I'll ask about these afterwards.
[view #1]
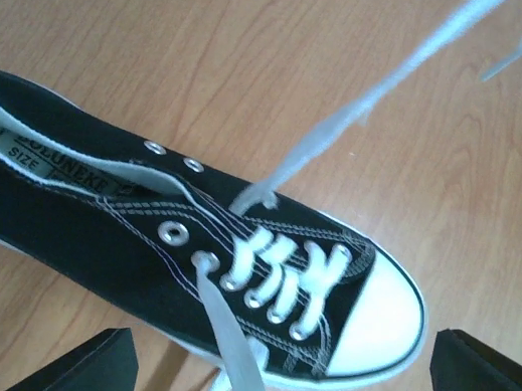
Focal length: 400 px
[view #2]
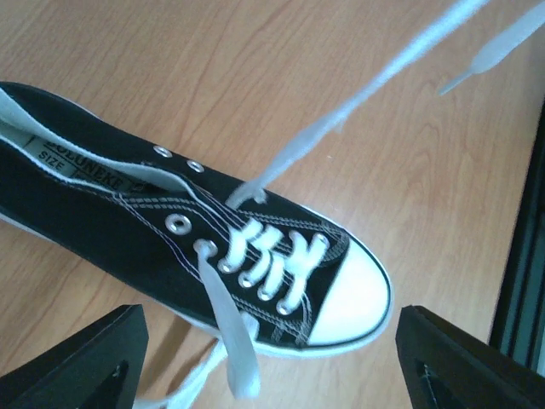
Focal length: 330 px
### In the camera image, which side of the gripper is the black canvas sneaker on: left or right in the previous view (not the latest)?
Left

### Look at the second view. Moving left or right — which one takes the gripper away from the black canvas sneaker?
Right

